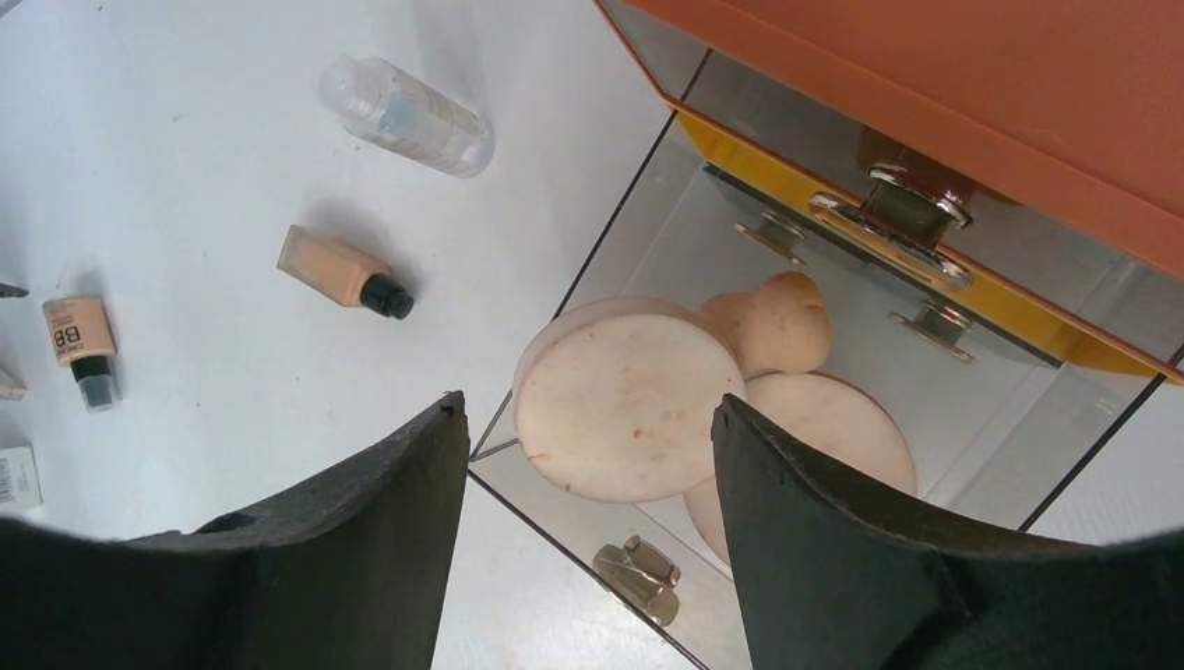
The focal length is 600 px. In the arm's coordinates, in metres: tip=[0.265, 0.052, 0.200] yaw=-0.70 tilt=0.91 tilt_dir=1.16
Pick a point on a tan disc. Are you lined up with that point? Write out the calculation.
Tan disc: pixel (627, 376)
Going straight down, the gripper lands at: (657, 377)
Offset right in the picture ≈ -0.010 m
Offset up in the picture ≈ 0.001 m
Picture right, in the arm's axes = (cos(yaw), sin(yaw)) = (cos(-0.70), sin(-0.70)) = (0.765, -0.644)
Picture up, in the arm's axes = (-sin(yaw), cos(yaw)) = (0.644, 0.765)
Move = offset right × picture right + offset up × picture up = -0.010 × (0.765, -0.644) + 0.001 × (0.644, 0.765) = (-0.007, 0.007) m
New position = tip + move = (0.265, 0.052) + (-0.007, 0.007) = (0.258, 0.059) m
Length of the move = √((-0.007)² + 0.007²) = 0.010 m
Lined up (within 0.02 m)? 0.010 < 0.02, so yes
